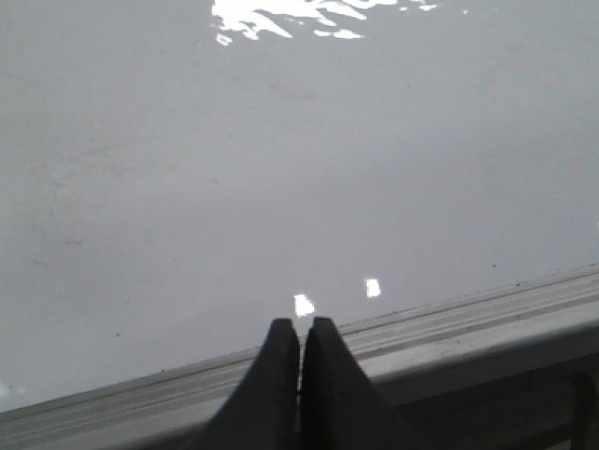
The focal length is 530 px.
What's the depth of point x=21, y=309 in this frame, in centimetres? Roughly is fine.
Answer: 19
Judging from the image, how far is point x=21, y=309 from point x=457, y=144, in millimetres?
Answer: 187
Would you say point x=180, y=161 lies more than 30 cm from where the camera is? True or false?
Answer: False.
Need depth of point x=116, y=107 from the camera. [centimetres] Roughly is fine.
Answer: 23
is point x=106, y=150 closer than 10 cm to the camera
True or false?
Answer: False.
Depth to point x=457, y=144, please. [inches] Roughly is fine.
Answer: 9
